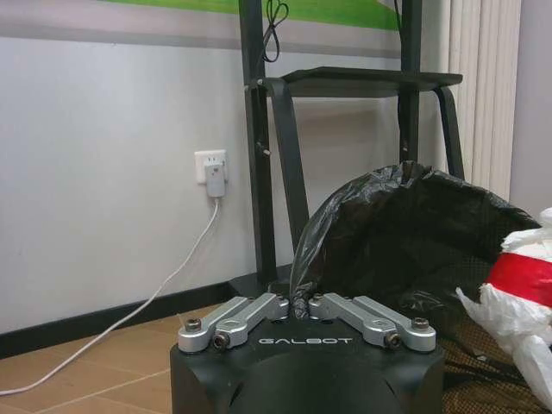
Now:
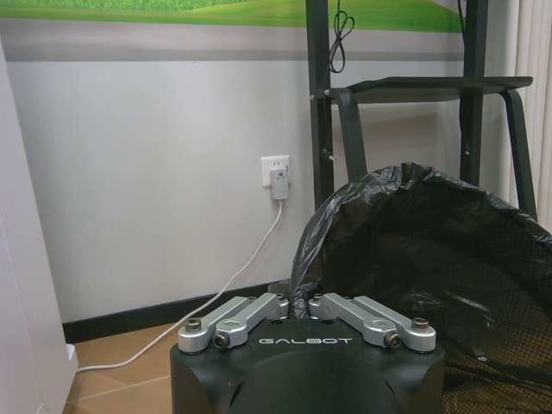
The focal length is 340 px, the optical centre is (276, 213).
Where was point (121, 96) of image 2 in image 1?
[23, 79]
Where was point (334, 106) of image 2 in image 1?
[268, 98]
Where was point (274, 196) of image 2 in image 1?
[210, 193]
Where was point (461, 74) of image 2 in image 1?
[398, 69]
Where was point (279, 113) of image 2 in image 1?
[212, 105]
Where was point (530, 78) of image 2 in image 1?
[461, 76]
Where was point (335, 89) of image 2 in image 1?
[268, 78]
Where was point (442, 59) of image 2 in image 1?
[379, 56]
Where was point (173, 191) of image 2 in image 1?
[93, 189]
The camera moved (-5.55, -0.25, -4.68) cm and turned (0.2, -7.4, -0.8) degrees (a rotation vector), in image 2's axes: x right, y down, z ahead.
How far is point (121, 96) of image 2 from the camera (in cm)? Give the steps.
In image 1: (23, 79)
Lens distortion: small
Without the rotation = (23, 79) rotated by (-0.2, 7.4, 0.8) degrees = (87, 88)
Disparity in x = 87 − 121 = -34 px
Pixels from centre = 87 − 276 = -189 px
Depth = (focal length × move right − pixels from centre × move ahead) ÷ disparity = (340 × (-5.55) − (-189) × (-4.68)) ÷ (-34) = (-1887 − 884.52) ÷ (-34) = -2771.52 ÷ (-34) = 81.5 cm
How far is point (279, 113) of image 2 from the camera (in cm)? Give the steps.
In image 1: (212, 105)
Lens distortion: small
Without the rotation = (212, 105) rotated by (-0.2, 7.4, 0.8) degrees = (258, 107)
Disparity in x = 258 − 279 = -21 px
Pixels from centre = 258 − 276 = -18 px
Depth = (focal length × move right − pixels from centre × move ahead) ÷ disparity = (340 × (-5.55) − (-18) × (-4.68)) ÷ (-21) = (-1887 − 84.24) ÷ (-21) = -1971.24 ÷ (-21) = 93.9 cm
